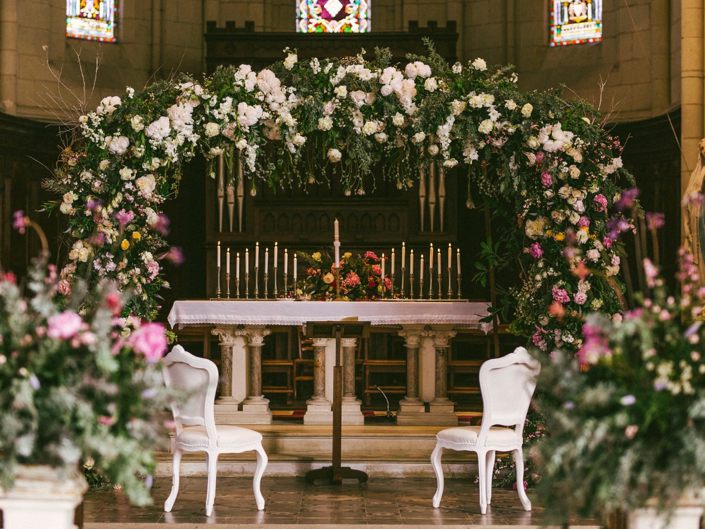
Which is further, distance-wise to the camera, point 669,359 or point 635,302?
point 635,302

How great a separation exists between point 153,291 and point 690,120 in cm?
515

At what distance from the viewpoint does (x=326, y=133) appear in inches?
262

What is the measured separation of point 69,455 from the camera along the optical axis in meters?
2.93

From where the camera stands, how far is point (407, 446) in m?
7.49

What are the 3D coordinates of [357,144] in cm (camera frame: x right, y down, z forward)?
(4, -88, 661)

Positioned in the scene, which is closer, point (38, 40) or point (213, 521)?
point (213, 521)

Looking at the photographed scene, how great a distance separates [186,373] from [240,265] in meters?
5.69

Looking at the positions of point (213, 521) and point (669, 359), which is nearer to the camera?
point (669, 359)

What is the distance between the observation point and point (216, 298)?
10.0m

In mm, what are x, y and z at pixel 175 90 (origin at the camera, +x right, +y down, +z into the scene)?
(-1310, -1284, 6642)

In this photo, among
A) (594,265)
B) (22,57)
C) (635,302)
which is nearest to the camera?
(594,265)

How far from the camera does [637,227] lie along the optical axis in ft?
31.1

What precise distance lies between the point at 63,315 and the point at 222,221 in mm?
8412

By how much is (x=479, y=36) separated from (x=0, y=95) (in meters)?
6.22

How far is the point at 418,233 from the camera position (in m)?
11.3

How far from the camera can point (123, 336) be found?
624cm

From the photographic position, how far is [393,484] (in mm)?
6911

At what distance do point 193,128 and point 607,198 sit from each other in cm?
314

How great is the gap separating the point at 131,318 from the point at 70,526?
9.85 feet

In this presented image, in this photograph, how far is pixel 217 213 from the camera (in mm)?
11332

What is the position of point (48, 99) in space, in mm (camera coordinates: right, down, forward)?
(-3713, -2012, 10969)

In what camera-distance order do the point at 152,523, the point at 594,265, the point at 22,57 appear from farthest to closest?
the point at 22,57
the point at 594,265
the point at 152,523
